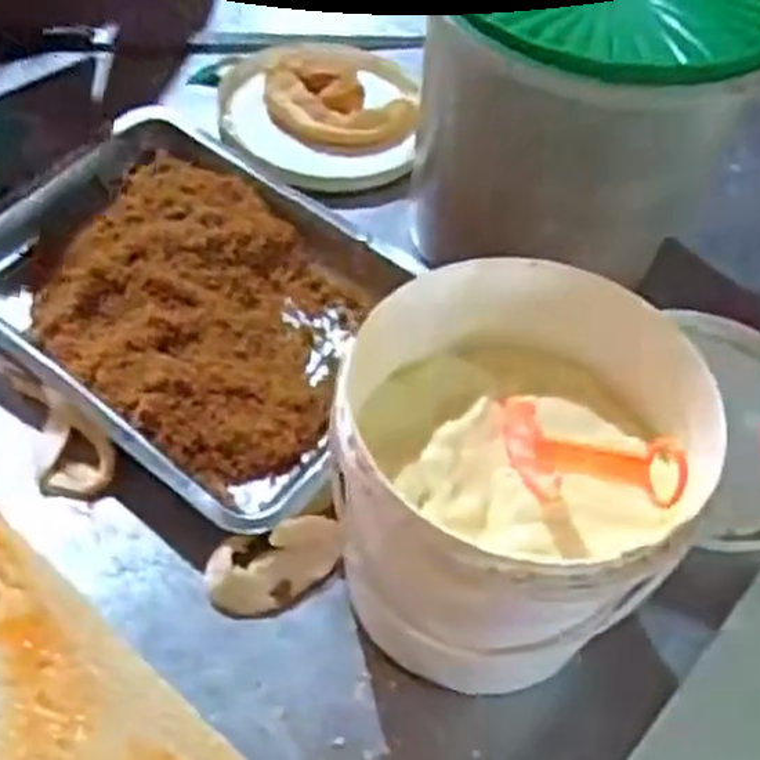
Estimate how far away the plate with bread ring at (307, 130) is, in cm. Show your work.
Opposite edges: (217, 118), (417, 118)
Actual size: about 17.9 cm
Size in pixels = 417 - 217 = 200 px
Focal length: about 1010 px
Distance from the camera = focal length * actual size / size in pixels = 1010 * 17.9 / 200 = 90.4 cm
